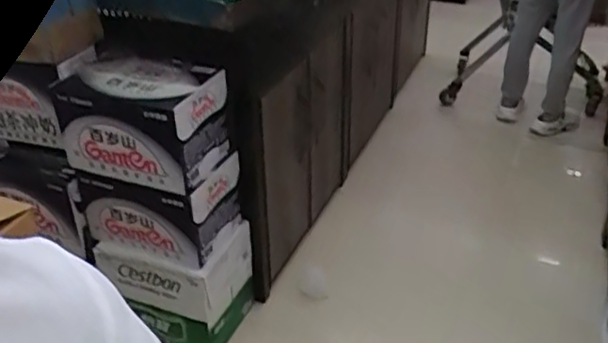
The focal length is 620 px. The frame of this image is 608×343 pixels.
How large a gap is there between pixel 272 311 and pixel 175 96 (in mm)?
1028

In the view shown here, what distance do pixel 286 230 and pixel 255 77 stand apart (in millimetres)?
636

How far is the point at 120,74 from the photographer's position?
1434 millimetres

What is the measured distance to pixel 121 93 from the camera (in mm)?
1393

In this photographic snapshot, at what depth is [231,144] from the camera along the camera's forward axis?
61.06 inches

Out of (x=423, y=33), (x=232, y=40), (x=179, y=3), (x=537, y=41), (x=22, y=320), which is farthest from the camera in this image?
(x=423, y=33)

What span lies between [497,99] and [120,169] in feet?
5.386

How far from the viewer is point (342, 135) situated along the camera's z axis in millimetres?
2071

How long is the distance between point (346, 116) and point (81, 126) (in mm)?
912

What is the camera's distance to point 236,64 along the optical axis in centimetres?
147.8

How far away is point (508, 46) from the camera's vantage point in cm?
231.5

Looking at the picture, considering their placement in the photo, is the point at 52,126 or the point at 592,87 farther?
the point at 592,87

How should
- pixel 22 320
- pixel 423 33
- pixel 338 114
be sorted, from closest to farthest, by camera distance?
pixel 22 320 → pixel 338 114 → pixel 423 33

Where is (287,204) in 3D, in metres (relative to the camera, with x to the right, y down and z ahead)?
(-0.050, 0.098, 1.864)

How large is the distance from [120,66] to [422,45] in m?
1.670

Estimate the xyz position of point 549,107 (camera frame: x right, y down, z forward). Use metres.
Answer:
(0.928, -0.240, 2.342)

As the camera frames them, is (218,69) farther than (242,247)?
No

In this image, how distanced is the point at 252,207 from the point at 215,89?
0.373 meters

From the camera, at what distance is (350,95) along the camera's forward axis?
2070 mm

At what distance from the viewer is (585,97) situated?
248.9 cm

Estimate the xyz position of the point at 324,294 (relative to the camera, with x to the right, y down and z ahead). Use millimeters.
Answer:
(67, 404, 2039)

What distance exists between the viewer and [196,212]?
1.458 m

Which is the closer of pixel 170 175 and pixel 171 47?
pixel 170 175
